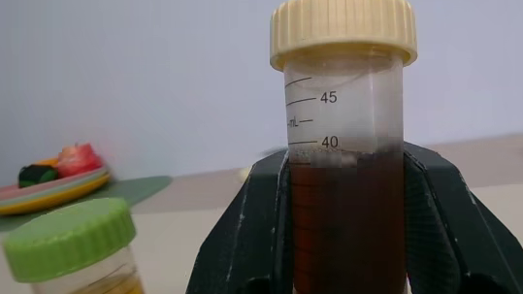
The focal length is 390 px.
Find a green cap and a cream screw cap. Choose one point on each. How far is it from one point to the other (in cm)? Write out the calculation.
Green cap: at (72, 238), depth ≈ 10.9 cm
Cream screw cap: at (331, 16), depth ≈ 7.5 cm
Gap in the image plane ≈ 8.9 cm
Depth gap = 10.9 - 7.5 = 3.4 cm
Straight-line distance = sqrt(gap in the image plane^2 + depth gap^2) = sqrt(8.9^2 + 3.4^2) = 9.5 cm
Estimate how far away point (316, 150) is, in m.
0.079
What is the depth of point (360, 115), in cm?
7.8
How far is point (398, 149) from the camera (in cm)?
8.3
